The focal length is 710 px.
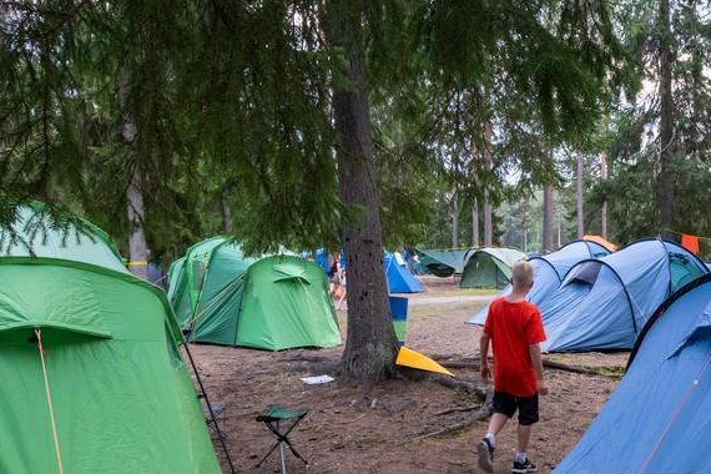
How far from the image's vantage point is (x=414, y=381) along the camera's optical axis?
7879 millimetres

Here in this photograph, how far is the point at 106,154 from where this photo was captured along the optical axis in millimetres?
4667

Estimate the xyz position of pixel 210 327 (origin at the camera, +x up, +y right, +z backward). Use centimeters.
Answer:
(-151, -228, -1226)

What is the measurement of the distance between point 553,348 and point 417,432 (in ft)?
14.6

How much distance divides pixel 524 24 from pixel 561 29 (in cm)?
48

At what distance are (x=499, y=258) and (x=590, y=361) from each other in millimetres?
14423

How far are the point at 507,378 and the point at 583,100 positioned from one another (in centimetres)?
258

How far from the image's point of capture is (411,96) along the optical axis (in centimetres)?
774

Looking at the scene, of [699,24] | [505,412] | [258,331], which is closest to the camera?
[505,412]

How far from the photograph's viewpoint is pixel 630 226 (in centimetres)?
2137

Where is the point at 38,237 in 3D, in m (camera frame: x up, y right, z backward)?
(-0.03, -2.17, -5.60)

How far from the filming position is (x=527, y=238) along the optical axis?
225ft

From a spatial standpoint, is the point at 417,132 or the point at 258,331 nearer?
the point at 417,132

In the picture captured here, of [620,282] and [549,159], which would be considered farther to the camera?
[620,282]

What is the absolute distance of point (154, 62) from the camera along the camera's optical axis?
3029mm

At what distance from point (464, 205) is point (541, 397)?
8.32 ft

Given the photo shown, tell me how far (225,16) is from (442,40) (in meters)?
1.03

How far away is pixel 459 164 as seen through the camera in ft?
28.0

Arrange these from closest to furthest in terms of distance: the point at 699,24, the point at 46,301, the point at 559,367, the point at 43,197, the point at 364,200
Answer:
the point at 43,197 < the point at 46,301 < the point at 364,200 < the point at 559,367 < the point at 699,24

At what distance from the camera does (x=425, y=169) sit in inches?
341

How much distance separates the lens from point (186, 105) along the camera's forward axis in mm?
3033

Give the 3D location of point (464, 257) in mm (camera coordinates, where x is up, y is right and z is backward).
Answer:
(-896, 4789, -30411)
